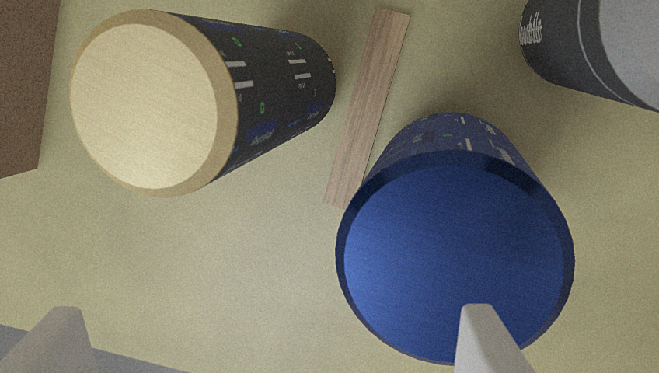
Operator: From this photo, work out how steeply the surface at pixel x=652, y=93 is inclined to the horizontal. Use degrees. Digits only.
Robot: 45
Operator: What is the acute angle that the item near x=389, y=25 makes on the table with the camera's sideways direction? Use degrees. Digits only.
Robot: 75
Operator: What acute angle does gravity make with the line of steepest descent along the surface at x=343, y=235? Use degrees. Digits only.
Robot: 46
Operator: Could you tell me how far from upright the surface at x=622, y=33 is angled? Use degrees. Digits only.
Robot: 45
